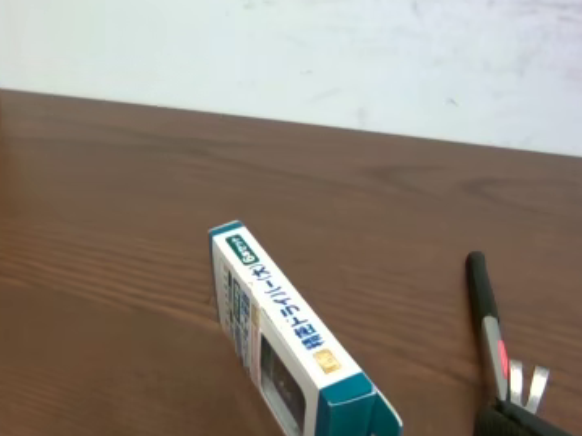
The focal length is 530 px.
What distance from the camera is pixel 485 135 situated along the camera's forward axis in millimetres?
602

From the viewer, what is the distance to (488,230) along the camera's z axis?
0.463 meters

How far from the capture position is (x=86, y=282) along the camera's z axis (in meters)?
0.365

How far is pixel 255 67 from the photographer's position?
60.8 centimetres

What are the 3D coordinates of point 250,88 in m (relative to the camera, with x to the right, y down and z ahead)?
(-0.049, -0.151, 0.623)

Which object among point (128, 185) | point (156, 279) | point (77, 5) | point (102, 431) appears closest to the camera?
point (102, 431)

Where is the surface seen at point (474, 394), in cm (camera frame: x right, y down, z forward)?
(10.4, 10.2, 31.5)

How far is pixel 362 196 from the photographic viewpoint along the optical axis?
0.499 metres

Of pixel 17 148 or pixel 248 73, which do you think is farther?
pixel 248 73

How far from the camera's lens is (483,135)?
1.977 feet

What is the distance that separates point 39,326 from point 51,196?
17.5 centimetres

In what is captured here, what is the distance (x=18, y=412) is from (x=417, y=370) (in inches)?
9.18

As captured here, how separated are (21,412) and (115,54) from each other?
480mm

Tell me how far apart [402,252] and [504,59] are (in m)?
0.255

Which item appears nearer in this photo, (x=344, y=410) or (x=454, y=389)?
(x=344, y=410)

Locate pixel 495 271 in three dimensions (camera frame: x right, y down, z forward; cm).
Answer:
(15.0, 4.1, 41.7)

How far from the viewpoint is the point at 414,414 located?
0.980ft

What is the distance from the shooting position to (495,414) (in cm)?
8.9

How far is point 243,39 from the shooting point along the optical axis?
595 mm

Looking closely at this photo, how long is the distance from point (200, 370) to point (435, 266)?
0.201 metres

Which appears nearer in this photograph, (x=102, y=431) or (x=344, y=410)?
(x=344, y=410)

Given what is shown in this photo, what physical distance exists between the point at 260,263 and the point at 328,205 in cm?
21.6

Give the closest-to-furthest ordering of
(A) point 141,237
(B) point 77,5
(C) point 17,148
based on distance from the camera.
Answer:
(A) point 141,237 → (C) point 17,148 → (B) point 77,5
